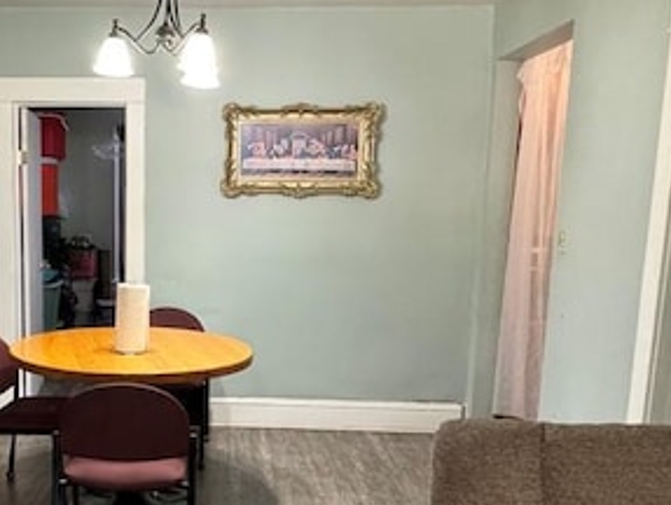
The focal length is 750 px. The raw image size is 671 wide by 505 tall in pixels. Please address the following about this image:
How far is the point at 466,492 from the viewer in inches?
50.3

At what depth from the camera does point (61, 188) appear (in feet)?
23.7

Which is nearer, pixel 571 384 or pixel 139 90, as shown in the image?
pixel 571 384

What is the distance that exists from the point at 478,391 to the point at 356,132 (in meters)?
1.61

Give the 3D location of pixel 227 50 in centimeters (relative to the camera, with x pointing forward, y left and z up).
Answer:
(417, 60, 110)

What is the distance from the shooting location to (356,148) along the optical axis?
4305 millimetres

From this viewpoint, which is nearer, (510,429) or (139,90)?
(510,429)

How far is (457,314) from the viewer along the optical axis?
448 cm

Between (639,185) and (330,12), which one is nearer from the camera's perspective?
(639,185)

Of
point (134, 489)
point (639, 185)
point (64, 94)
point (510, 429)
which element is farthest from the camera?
point (64, 94)

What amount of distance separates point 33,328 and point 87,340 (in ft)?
5.18

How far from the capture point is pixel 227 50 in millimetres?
4168

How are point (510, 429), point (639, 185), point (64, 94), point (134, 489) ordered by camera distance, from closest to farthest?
point (510, 429)
point (134, 489)
point (639, 185)
point (64, 94)

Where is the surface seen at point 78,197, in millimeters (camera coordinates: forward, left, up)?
(7336, 2604, 565)

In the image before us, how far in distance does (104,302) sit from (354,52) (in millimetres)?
4007

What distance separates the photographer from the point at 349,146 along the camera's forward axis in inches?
169

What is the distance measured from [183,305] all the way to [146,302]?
135 centimetres

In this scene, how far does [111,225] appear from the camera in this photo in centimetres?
744

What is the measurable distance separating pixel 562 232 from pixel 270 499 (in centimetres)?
166

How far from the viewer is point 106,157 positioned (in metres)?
7.37

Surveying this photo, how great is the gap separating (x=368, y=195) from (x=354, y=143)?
0.29 m

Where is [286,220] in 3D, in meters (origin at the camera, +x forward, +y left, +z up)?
(4.28, 0.29, 0.17)

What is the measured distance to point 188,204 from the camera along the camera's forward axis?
419cm
